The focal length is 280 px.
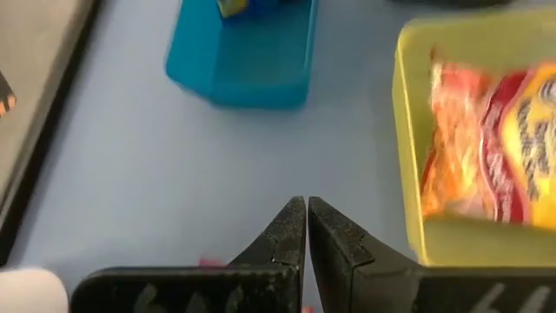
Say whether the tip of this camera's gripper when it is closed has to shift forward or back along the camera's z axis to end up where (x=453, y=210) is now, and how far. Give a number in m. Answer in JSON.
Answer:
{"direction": "forward", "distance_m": 0.089}

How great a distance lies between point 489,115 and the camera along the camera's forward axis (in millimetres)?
193

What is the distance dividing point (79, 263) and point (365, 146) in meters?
0.312

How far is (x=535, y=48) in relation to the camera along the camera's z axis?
0.217 m

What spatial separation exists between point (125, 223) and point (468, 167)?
1.026ft

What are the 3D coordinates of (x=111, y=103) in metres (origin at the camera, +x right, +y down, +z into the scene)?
(-0.197, -0.065, 0.326)

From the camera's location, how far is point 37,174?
0.320m

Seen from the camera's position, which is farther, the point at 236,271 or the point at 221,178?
the point at 221,178

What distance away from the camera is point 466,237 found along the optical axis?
0.227 meters

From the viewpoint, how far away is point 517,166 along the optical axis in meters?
0.189

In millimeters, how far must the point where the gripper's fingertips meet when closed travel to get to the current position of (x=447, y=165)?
143

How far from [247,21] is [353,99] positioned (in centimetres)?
15.3

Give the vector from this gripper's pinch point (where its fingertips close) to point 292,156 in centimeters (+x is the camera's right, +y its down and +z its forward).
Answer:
(0.1, -2.1, 16.4)

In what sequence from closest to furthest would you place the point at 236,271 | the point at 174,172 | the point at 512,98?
the point at 236,271
the point at 512,98
the point at 174,172

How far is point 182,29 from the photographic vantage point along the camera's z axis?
0.858 ft

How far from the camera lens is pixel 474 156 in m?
0.196

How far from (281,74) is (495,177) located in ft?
0.676

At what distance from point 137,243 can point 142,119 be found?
0.133 meters

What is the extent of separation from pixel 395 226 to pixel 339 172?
67 mm

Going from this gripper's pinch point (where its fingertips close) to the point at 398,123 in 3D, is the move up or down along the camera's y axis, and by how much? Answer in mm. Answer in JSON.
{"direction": "up", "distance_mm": 49}

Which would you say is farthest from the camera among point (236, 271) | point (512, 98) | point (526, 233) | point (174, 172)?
point (174, 172)

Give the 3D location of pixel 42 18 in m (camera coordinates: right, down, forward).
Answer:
(-0.312, -0.184, 0.365)

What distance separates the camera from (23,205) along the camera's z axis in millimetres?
311

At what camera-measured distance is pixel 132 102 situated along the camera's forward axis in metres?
0.322

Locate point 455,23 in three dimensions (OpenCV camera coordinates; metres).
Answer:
(0.130, -0.100, 0.207)

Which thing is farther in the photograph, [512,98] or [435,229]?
[435,229]
